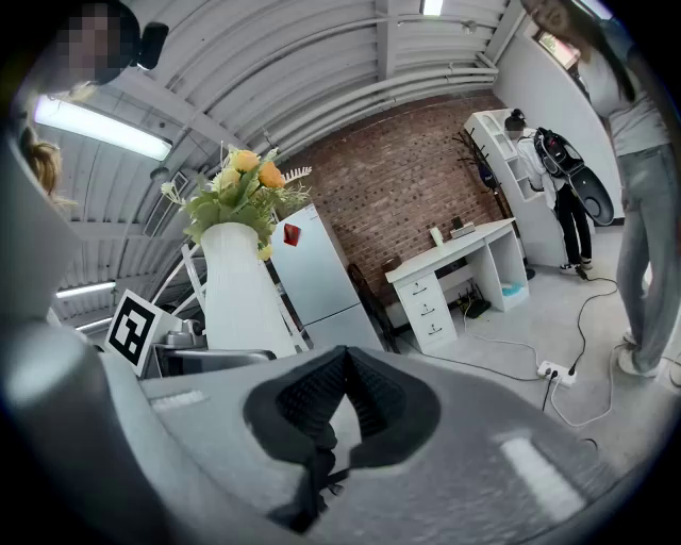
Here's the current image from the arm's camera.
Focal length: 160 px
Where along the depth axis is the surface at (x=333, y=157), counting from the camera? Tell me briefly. Roughly 5.6 feet.
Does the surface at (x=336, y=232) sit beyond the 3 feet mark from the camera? Yes
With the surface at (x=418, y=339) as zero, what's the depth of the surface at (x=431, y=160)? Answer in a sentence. The surface at (x=431, y=160) sits 0.9 feet further back.
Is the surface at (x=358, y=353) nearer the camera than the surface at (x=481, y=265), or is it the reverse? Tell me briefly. The surface at (x=358, y=353), I think.
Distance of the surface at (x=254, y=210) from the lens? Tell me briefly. Maybe 0.6 feet.
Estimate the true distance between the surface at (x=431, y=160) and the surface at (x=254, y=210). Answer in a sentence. It's about 7.0 feet.
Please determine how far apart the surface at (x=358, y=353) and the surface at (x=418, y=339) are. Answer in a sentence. They're about 4.6 feet apart.
